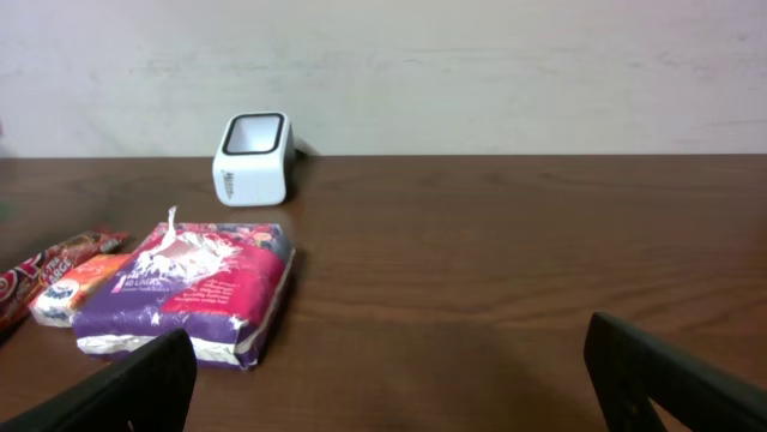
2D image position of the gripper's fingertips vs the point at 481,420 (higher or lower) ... higher
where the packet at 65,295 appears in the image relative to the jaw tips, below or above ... above
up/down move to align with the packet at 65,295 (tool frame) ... down 120 mm
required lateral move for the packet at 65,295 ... left
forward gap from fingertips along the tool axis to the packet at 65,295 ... 185 mm
